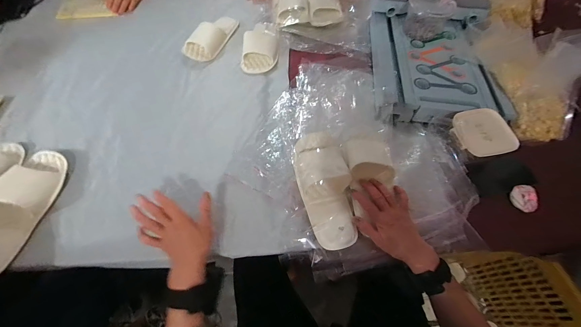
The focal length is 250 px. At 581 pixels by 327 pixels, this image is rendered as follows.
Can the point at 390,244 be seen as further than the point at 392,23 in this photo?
No

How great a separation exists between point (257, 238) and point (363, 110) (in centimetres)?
40.2

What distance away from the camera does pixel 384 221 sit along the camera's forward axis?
17.92 inches

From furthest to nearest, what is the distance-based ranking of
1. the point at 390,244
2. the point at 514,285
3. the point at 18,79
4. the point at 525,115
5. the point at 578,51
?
the point at 514,285 > the point at 18,79 > the point at 525,115 > the point at 578,51 > the point at 390,244

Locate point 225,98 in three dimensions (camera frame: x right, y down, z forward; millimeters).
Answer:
(-181, -179, 690)

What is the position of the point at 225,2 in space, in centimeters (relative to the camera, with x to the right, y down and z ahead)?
(-25.1, -61.6, 95.6)

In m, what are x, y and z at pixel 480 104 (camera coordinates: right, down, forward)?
(0.465, -0.144, 0.610)

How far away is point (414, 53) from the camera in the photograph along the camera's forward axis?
0.690m

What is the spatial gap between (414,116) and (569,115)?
37.8 centimetres

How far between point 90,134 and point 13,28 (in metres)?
0.605

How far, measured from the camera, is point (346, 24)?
33.64 inches

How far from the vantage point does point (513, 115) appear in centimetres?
61.2

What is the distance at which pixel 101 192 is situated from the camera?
530 mm

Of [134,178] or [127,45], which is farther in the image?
[127,45]

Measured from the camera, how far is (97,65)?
2.384ft

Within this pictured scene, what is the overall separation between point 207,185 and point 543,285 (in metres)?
1.078

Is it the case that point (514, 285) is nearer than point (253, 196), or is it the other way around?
point (253, 196)

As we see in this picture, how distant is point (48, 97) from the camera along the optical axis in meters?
0.654

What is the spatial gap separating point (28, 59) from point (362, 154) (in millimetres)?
986

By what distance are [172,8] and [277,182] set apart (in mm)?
837

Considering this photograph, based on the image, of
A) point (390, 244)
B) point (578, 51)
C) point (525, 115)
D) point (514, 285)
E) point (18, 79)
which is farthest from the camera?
point (514, 285)

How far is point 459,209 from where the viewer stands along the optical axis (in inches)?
17.81

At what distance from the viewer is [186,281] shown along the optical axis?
373 millimetres
